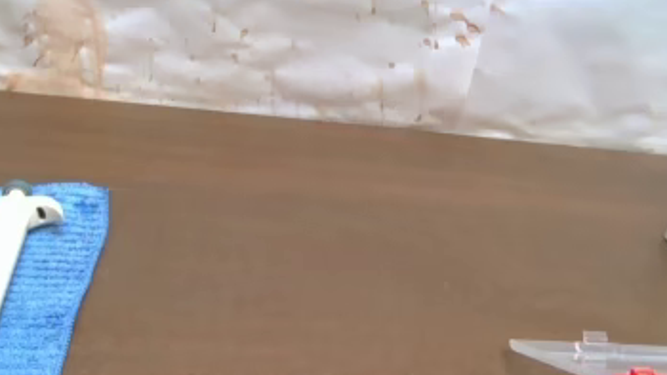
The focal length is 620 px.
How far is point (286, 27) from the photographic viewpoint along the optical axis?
590 mm

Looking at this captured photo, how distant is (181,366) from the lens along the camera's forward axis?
316 mm

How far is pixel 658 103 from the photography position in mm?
698

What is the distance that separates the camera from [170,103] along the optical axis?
1.980 feet

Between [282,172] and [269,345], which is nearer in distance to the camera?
[269,345]

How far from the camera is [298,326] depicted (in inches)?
14.22

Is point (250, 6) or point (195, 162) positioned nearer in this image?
point (195, 162)

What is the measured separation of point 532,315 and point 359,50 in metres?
0.310

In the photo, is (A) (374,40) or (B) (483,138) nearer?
(A) (374,40)

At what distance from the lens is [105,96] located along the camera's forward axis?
58.9 centimetres

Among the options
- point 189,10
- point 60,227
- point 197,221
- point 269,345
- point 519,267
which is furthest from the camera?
point 189,10

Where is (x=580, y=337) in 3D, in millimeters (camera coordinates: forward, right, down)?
(404, 157, 97)

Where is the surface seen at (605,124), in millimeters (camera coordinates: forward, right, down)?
(699, 290, -66)

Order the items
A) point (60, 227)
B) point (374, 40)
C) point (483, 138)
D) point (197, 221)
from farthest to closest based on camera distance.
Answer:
1. point (483, 138)
2. point (374, 40)
3. point (197, 221)
4. point (60, 227)

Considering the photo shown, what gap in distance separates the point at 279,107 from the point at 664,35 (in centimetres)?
39.4

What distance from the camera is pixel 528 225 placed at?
52.2cm

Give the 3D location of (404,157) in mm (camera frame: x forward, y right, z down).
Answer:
(592, 65, -28)

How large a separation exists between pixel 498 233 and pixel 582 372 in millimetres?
148

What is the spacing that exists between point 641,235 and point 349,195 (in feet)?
0.826

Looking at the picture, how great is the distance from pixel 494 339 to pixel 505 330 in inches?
0.56

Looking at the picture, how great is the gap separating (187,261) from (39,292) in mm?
94

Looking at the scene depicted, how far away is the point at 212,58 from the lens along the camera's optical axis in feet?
1.936

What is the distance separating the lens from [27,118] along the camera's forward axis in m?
0.525
